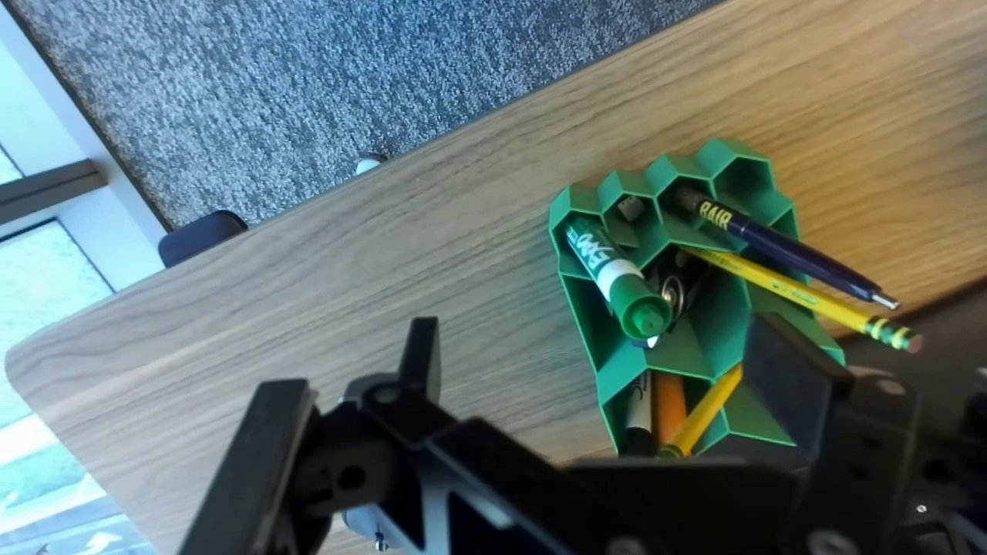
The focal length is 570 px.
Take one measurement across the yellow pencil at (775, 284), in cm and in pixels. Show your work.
Real size ≈ 9.7 cm
Edges: (693, 249), (921, 346)
Size in the image = sqrt((921 - 693)^2 + (346 - 249)^2) = 248 px
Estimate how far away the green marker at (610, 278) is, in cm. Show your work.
Real size ≈ 1.6 cm
Edges: (597, 287), (633, 264)
Size in the image = sqrt((633 - 597)^2 + (287 - 264)^2) = 43 px
Depth = focal length * real size / size in the image = 570 * 1.6 / 43 = 21.2 cm
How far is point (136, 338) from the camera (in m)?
0.39
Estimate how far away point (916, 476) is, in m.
0.09
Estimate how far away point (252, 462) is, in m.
0.10
